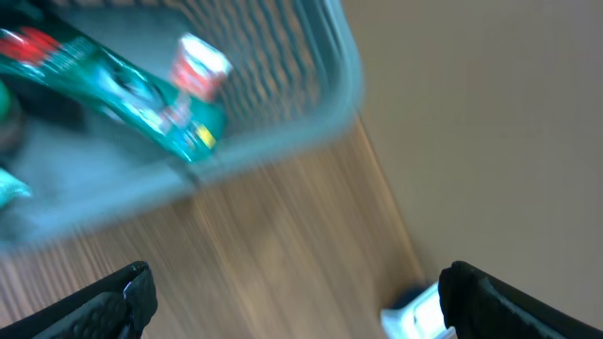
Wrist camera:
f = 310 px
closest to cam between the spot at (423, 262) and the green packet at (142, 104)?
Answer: The green packet at (142, 104)
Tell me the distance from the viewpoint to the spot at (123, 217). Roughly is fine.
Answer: 404 mm
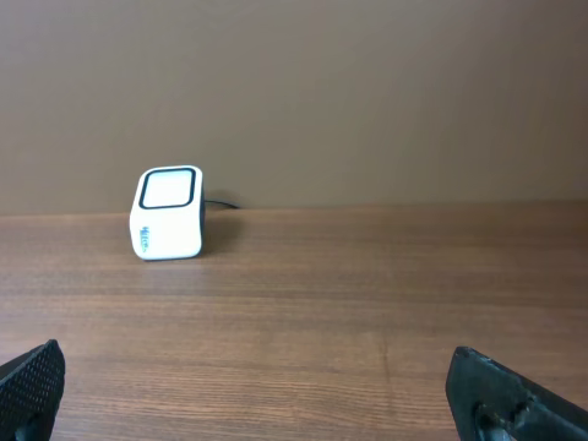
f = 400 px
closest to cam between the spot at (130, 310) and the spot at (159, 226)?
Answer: The spot at (130, 310)
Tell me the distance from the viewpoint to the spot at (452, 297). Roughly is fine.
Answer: 424 mm
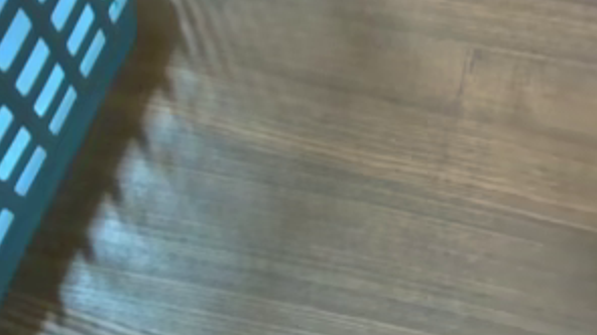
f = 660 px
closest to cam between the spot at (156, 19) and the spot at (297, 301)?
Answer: The spot at (297, 301)
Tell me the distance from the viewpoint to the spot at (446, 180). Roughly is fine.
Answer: 379 mm
